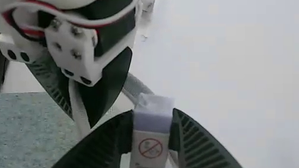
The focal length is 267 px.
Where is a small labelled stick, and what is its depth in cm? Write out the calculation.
Pixel: (150, 151)
Edge pixels: (132, 140), (168, 143)
Span in the image = √((168 - 132)² + (143 - 140)²) = 36 px
Actual span ≈ 1.6 cm
Distance = focal length × actual span / span in the image = 267 × 1.6 / 36 = 11.9 cm
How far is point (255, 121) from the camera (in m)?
0.432
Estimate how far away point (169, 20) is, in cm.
55.5
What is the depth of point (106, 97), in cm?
13.2
